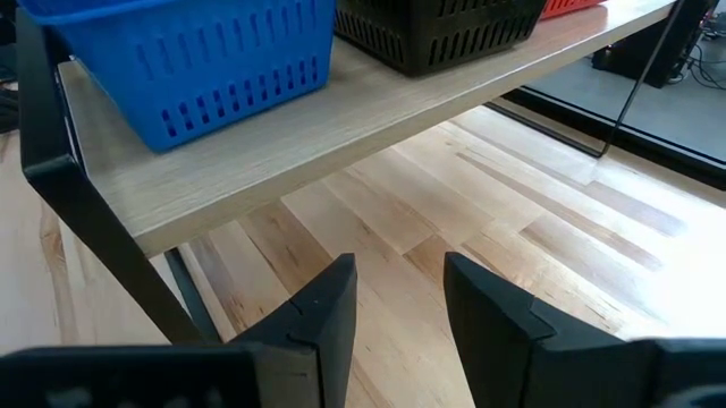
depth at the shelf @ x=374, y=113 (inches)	6.8
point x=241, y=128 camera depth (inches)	6.6
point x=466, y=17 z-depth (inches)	7.1
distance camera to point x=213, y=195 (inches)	5.3
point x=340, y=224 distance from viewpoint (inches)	13.1
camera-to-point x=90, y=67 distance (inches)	4.7
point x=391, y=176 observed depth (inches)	15.0
